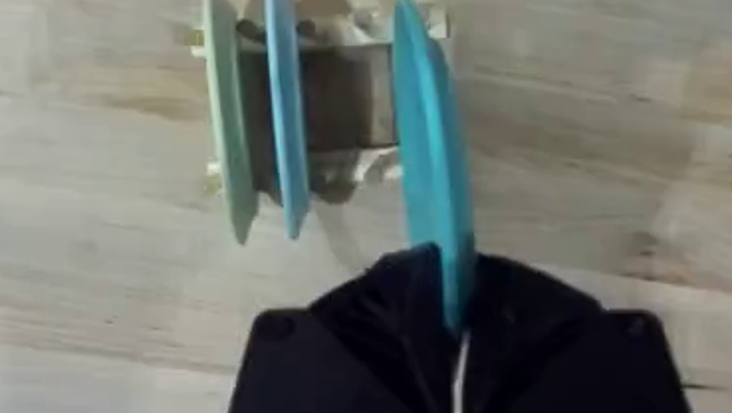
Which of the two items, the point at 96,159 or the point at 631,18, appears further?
the point at 96,159

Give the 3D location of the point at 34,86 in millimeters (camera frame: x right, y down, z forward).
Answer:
(-167, -61, 393)

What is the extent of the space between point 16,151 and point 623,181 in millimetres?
319

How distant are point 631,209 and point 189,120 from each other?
240 mm

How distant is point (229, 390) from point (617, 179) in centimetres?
24.4

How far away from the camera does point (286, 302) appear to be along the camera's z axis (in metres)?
0.404

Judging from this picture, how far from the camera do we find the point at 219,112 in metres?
0.266

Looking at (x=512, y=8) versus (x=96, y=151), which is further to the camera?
(x=96, y=151)

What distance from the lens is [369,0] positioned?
0.374m

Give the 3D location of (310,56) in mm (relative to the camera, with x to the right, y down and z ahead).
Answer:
(-28, -77, 380)

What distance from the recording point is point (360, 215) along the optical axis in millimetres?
393

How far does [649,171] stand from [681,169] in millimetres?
18

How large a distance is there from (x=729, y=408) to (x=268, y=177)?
29.4cm

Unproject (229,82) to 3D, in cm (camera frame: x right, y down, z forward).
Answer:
(-4.9, -4.5, 27.3)

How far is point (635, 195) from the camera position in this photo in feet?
1.254

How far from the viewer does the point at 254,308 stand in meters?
0.405

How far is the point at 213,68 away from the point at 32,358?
237 millimetres

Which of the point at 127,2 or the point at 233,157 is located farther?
the point at 127,2

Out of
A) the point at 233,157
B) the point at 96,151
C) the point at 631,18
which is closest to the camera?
the point at 233,157

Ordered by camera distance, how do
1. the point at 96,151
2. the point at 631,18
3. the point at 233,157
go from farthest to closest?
1. the point at 96,151
2. the point at 631,18
3. the point at 233,157

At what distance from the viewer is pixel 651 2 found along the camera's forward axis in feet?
1.199

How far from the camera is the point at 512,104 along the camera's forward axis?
37.8cm

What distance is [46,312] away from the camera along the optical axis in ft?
1.355
